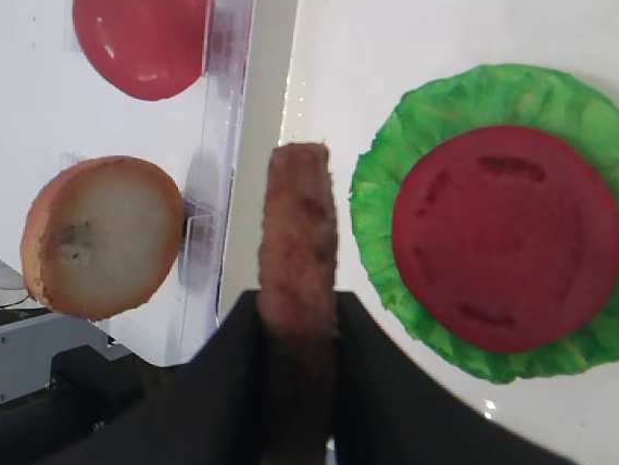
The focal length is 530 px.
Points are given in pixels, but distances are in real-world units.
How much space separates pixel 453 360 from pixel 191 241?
181 mm

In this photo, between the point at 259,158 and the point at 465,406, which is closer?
the point at 465,406

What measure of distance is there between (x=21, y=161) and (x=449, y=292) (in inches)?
16.37

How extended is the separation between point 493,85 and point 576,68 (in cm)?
3.2

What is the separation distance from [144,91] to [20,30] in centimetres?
25.3

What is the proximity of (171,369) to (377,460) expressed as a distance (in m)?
0.35

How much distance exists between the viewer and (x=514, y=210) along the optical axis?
18.9cm

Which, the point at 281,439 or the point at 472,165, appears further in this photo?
the point at 472,165

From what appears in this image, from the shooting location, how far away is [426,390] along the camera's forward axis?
0.08 meters

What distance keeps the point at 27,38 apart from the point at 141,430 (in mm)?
468

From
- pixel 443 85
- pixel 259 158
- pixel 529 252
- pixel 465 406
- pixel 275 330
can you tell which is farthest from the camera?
pixel 259 158

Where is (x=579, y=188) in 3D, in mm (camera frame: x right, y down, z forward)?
(88, -14, 176)

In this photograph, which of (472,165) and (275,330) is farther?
(472,165)

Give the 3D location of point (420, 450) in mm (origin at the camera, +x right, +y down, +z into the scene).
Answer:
(13, 25, 61)

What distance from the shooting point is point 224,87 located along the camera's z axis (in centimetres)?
31.1

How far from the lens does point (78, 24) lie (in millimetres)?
244

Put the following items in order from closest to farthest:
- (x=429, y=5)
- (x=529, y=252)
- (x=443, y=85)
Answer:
(x=529, y=252) < (x=443, y=85) < (x=429, y=5)

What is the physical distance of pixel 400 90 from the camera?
0.24m

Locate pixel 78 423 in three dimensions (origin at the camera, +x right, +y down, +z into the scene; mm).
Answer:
(-179, 148, 417)

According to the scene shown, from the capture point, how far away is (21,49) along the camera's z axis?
44.7 cm

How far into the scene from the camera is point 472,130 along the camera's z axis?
7.71 inches

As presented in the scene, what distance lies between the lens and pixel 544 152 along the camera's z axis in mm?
181

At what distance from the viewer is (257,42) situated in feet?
0.87
